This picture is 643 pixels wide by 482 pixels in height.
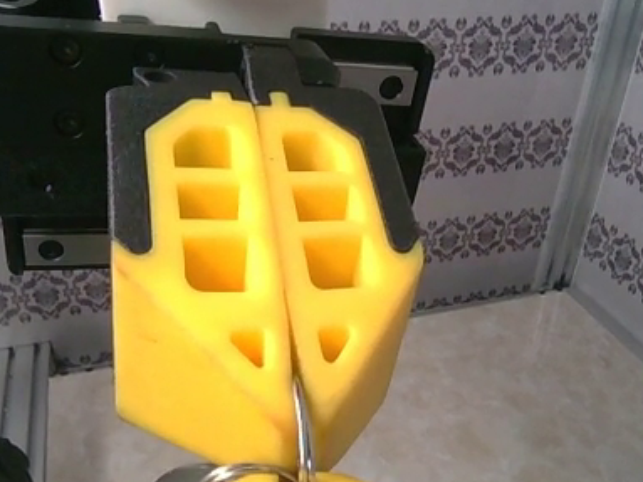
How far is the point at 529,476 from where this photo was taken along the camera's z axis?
0.666m

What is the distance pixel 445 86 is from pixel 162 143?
742 millimetres

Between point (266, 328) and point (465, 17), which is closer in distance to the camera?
point (266, 328)

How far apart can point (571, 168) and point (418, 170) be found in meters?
0.826

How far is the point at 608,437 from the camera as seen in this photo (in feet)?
2.350

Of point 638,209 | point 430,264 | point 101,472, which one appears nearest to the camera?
point 101,472

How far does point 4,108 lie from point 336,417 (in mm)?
93

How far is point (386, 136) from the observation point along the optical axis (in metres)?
0.127

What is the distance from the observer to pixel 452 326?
0.877 m

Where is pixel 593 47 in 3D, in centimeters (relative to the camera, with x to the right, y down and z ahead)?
(34.1, -24.2, 84.7)

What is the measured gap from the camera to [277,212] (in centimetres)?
10.9

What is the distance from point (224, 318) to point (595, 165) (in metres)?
0.914

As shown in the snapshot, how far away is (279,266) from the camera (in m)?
0.103

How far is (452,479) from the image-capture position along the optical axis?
65.9cm

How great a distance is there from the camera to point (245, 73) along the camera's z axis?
137 mm

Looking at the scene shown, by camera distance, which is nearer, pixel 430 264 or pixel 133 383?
pixel 133 383

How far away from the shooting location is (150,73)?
13.3 cm

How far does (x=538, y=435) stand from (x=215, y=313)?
696 mm

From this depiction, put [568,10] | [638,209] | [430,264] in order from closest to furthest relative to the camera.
[568,10], [638,209], [430,264]

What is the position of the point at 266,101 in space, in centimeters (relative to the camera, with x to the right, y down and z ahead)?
(-1.1, -2.6, 12.6)

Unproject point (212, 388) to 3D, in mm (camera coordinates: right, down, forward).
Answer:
(-16, 21, 94)

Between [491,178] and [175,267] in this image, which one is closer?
[175,267]

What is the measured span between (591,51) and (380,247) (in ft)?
2.777
